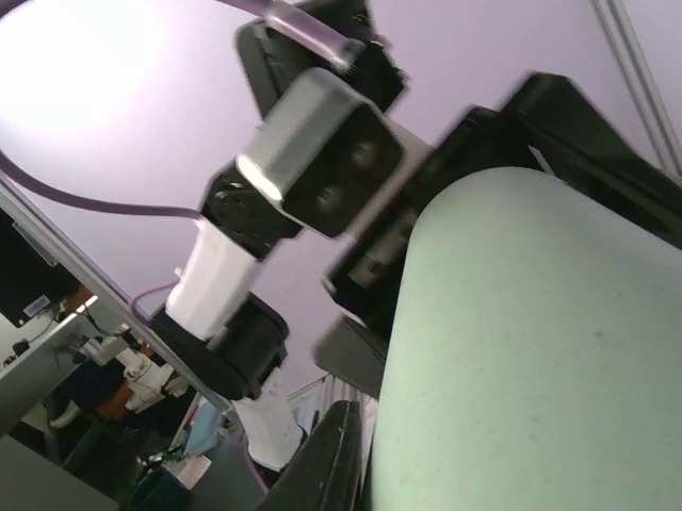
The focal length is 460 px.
The estimated depth of the spot at (408, 61) from the camera is 735 mm.
The z-distance from the camera to the spot at (68, 295) is 1040 mm.
Of the spot at (341, 301) and the spot at (191, 150), the one in front from the camera's view is the spot at (341, 301).
